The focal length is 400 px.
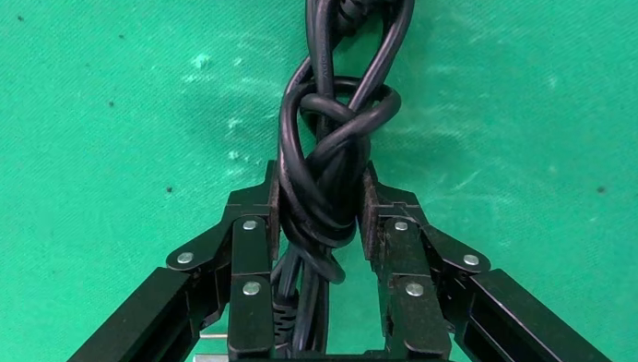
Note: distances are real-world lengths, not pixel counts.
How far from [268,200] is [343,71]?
69mm

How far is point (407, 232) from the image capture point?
0.121 meters

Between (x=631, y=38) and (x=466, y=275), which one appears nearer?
(x=466, y=275)

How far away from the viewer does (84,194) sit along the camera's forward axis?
7.73 inches

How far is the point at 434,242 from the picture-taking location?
0.397 ft

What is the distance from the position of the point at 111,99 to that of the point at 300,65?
9.2 centimetres

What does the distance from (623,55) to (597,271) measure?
3.87 inches

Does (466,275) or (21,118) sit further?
(21,118)

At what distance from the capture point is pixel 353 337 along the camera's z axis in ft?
0.709

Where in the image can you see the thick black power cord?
(325, 129)

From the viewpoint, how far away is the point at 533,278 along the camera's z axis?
0.199 m

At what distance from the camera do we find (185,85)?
175mm

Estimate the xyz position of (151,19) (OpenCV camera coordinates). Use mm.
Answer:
(-72, -69, 166)

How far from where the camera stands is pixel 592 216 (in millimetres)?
186

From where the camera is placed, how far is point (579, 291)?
200 mm

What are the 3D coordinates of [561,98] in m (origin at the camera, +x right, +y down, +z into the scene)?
(0.100, -0.034, 0.170)

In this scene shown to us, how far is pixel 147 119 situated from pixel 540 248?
193 mm
